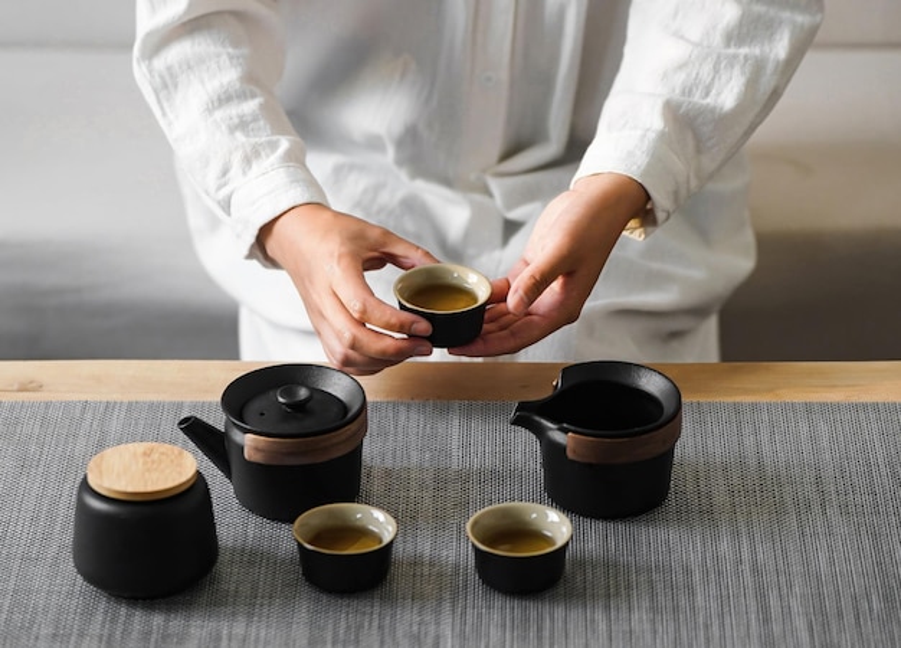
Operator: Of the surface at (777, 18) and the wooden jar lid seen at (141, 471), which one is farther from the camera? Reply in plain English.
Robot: The surface at (777, 18) is the farther one.
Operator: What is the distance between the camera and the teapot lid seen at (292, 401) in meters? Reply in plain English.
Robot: 1.36 m from the camera.
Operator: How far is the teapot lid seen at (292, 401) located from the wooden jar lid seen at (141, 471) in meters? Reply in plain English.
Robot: Straight line: 0.12 m.
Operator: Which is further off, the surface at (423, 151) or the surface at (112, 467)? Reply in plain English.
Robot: My answer is the surface at (423, 151).
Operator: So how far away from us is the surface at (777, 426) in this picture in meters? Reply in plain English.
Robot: Estimated at 1.49 m.
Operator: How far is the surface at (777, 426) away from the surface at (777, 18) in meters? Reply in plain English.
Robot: They're about 0.36 m apart.
